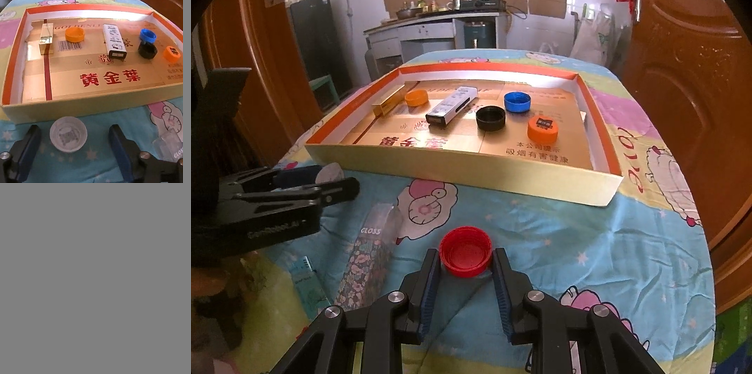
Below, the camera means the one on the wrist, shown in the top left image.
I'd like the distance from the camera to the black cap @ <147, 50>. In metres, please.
0.18 metres

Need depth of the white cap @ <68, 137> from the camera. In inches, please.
4 inches

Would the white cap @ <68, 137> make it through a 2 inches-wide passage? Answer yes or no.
yes

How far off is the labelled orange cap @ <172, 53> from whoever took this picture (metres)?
0.19 metres

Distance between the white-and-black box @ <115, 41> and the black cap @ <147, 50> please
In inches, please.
2 inches

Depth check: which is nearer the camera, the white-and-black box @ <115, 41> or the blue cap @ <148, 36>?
the white-and-black box

